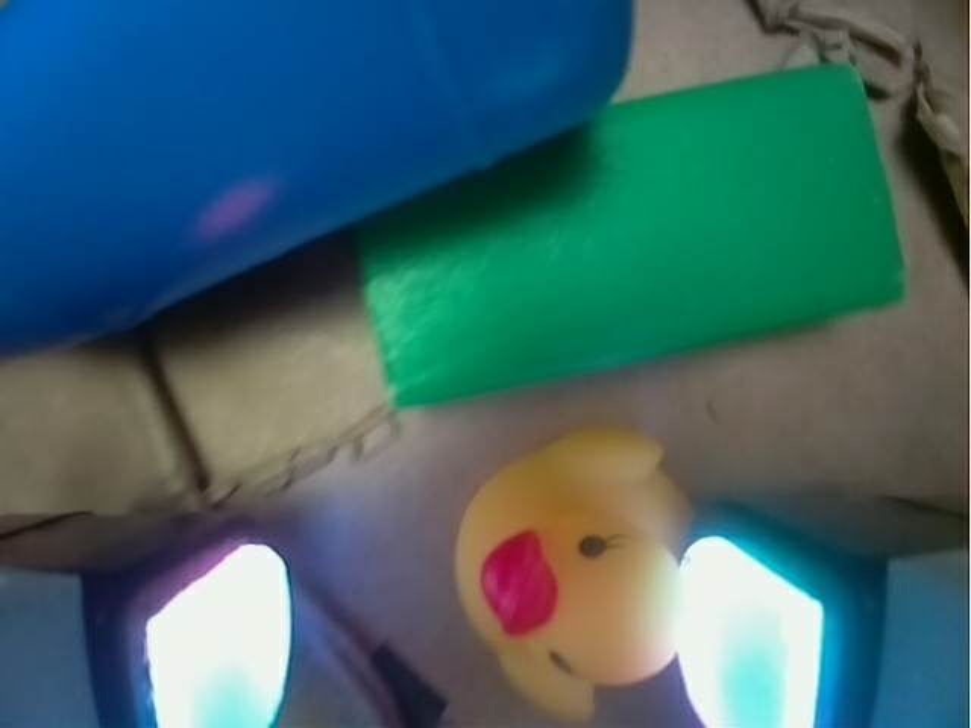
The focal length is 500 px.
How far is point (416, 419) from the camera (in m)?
0.072
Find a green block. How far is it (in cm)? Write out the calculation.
Pixel: (637, 251)
Edge pixels: (363, 289), (887, 176)
Apparent size = √((887 - 363)² + (289 - 176)²) = 536 px
Physical size ≈ 6.1 cm
Distance = focal length × physical size / apparent size = 500 × 6.1 / 536 = 5.7 cm
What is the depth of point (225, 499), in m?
0.073
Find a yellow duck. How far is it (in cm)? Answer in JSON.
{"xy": [584, 583], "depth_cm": 5.1}
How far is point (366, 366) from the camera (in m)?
0.072
